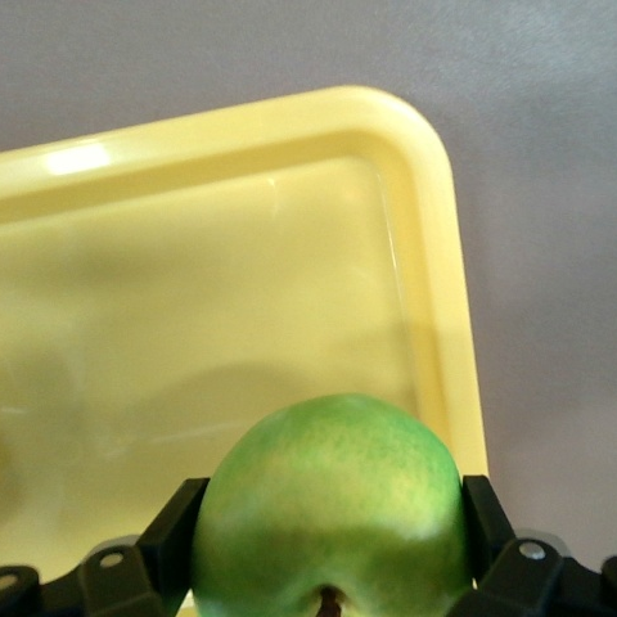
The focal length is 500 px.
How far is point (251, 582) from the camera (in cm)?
11.6
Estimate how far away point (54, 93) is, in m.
0.192
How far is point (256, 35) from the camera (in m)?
0.190
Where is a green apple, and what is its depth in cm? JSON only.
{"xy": [330, 517], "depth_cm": 11.6}
